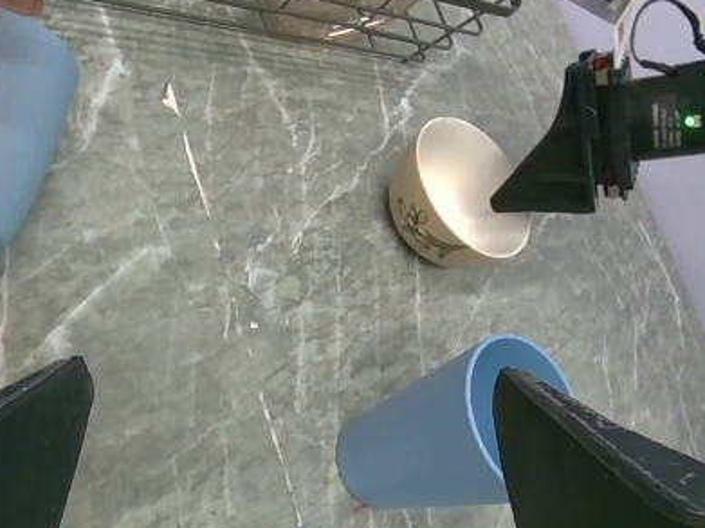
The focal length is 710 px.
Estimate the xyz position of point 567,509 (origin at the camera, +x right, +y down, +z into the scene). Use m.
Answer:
(0.032, 0.036, 0.104)

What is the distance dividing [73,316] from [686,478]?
33.9cm

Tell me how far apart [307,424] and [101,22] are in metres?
0.292

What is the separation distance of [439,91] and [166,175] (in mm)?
321

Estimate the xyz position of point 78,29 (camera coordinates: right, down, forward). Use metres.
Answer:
(-0.175, -0.149, 0.446)

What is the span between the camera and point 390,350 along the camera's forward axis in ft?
1.640

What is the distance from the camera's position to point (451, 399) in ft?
1.144

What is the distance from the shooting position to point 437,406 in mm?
358

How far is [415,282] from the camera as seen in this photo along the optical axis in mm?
545

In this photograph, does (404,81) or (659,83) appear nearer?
(659,83)

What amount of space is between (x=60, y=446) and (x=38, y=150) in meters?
0.239

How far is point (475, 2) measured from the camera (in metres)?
0.541

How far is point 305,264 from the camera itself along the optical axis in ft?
1.586

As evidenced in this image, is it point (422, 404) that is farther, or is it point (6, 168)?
point (422, 404)

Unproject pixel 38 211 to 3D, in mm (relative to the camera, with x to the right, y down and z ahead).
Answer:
(-172, -29, 380)

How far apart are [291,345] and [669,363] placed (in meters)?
0.466

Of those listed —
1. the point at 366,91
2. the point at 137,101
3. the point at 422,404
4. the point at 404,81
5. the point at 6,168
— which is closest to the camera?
the point at 6,168

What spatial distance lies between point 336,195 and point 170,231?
14.5 centimetres

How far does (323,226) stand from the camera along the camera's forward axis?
50.9 cm

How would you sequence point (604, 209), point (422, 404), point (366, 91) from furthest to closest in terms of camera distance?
point (604, 209) > point (366, 91) > point (422, 404)

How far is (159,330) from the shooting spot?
395 mm

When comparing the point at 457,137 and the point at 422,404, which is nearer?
the point at 422,404

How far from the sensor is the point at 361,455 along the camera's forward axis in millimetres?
414
